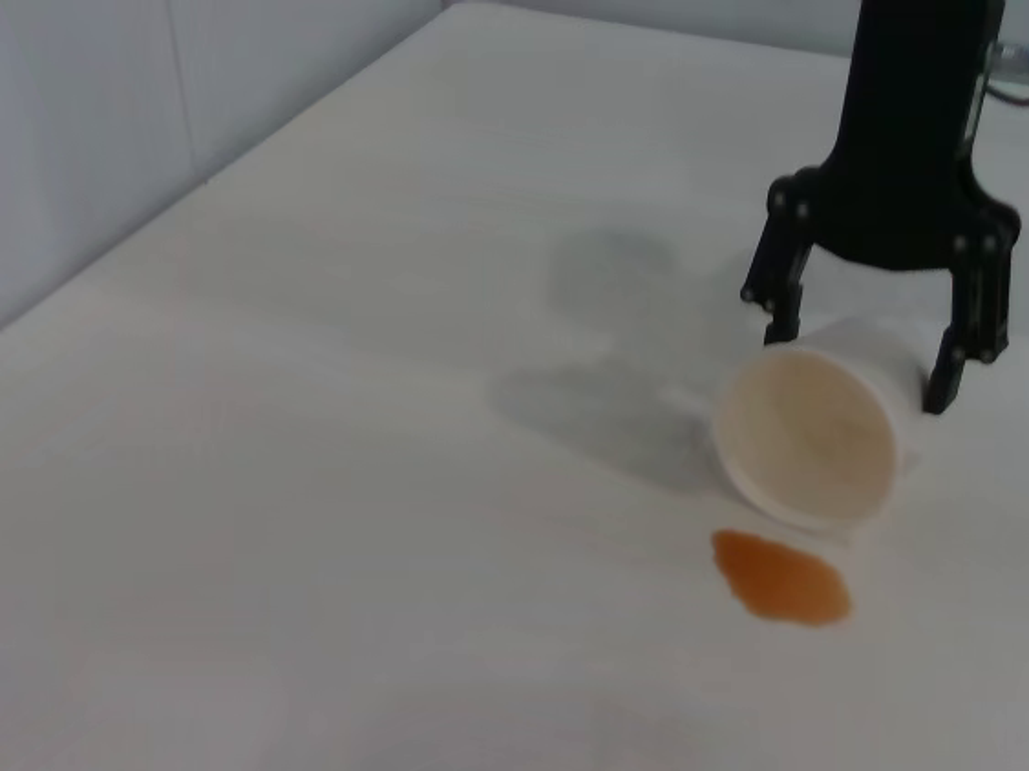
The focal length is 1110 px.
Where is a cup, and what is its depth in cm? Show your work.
Pixel: (817, 421)
Opposite edges: (809, 530), (826, 328)
Size in the image = sqrt((826 - 809)^2 + (530 - 328)^2) = 203 px
Actual size ≈ 7.6 cm
Distance = focal length * actual size / size in the image = 1110 * 7.6 / 203 = 41.6 cm
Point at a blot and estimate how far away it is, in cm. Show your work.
Pixel: (781, 583)
Opposite edges: (714, 561), (850, 606)
Size in the image = sqrt((850 - 714)^2 + (606 - 561)^2) = 143 px
Actual size ≈ 4.9 cm
Distance = focal length * actual size / size in the image = 1110 * 4.9 / 143 = 38.0 cm
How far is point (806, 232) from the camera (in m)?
0.409
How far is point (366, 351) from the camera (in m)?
0.494
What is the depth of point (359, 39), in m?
0.766
